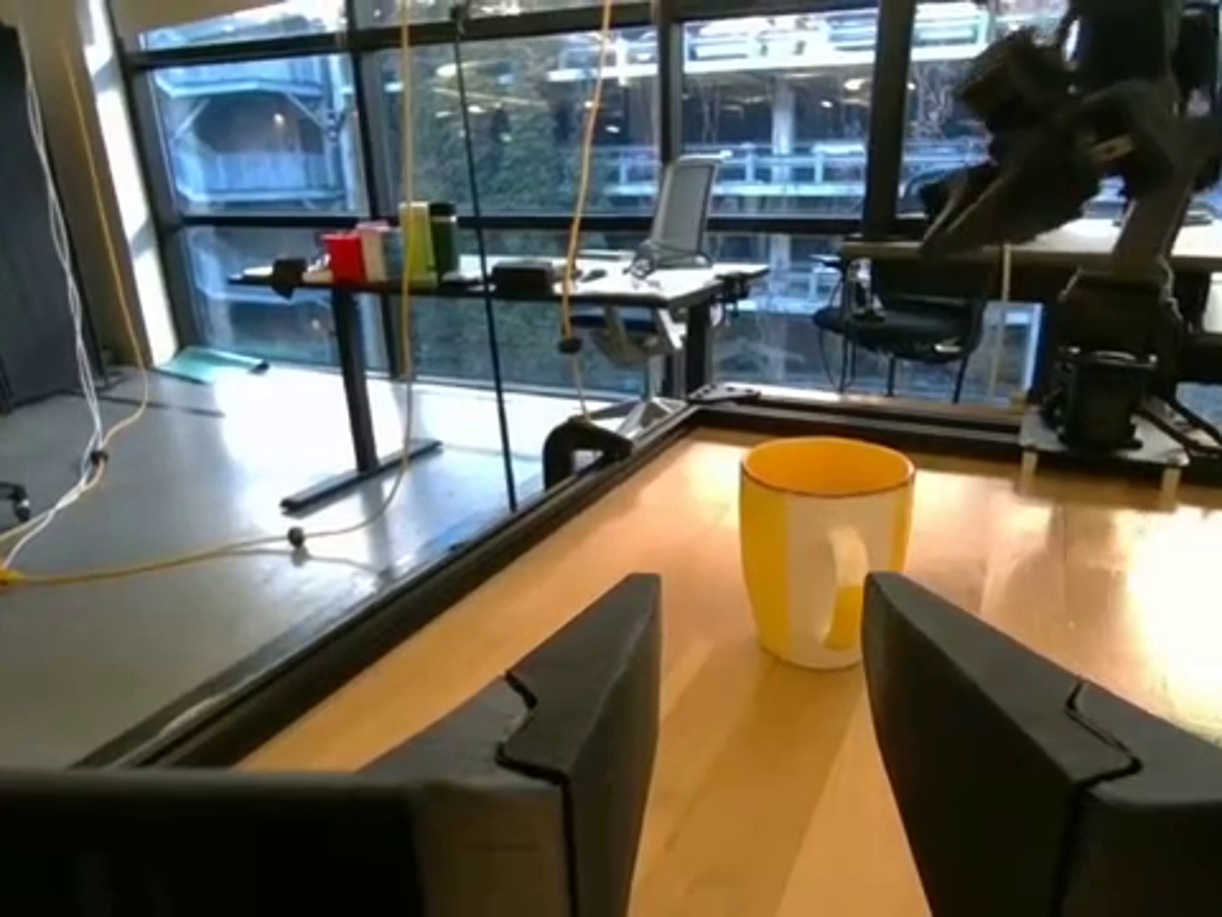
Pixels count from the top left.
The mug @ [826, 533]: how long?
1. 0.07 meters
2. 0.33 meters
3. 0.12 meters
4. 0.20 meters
3
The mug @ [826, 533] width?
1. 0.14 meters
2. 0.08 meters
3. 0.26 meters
2
